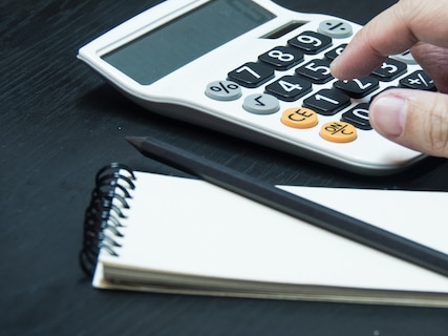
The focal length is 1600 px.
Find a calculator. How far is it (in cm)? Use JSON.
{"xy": [257, 74], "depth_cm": 70.3}
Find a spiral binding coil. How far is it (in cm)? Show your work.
Position in the image: (106, 213)
Endpoints: (87, 274), (121, 164)
Apparent size = sqrt((121 - 87)^2 + (274 - 164)^2) = 115 px
True size: about 4.5 cm
Depth = focal length * true size / apparent size = 1600 * 4.5 / 115 = 62.6 cm
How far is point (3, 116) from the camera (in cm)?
70.8
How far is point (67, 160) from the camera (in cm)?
67.9
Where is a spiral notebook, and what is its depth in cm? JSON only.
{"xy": [300, 250], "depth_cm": 60.5}
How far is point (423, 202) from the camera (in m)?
0.635
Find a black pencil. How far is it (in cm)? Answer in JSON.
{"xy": [318, 215], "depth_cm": 61.7}
